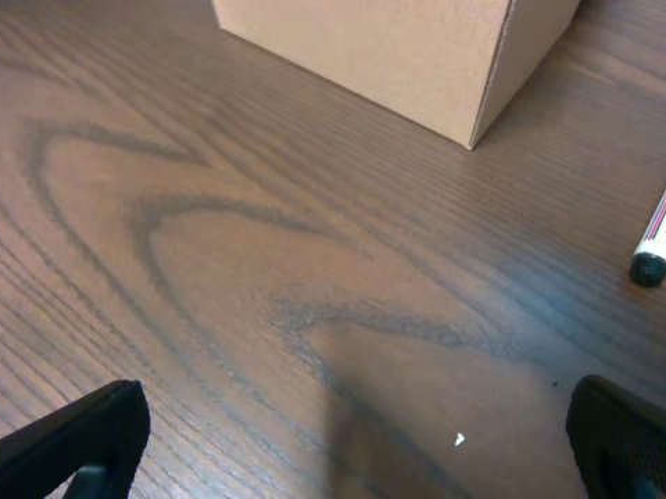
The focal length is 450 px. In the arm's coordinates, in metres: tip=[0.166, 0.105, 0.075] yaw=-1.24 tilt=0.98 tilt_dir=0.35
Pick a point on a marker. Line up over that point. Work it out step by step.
Marker: pixel (659, 244)
Where the gripper would land: (360, 460)
Gap right in the picture ≈ 0.130 m
Gap up in the picture ≈ 0.082 m
Picture right, in the arm's axes = (cos(yaw), sin(yaw)) = (cos(-1.24), sin(-1.24)) = (0.325, -0.946)
Picture up, in the arm's axes = (-sin(yaw), cos(yaw)) = (0.946, 0.325)
Move = gap right · picture right + gap up · picture up = 0.130 · (0.325, -0.946) + 0.082 · (0.946, 0.325) = (0.120, -0.096) m
Target = tip + move = (0.166, 0.105) + (0.120, -0.096) = (0.286, 0.009) m
Length of the move = √(0.120² + (-0.096)²) = 0.154 m
Lined up already (within 0.02 m)? 0.154 ≥ 0.02, so no
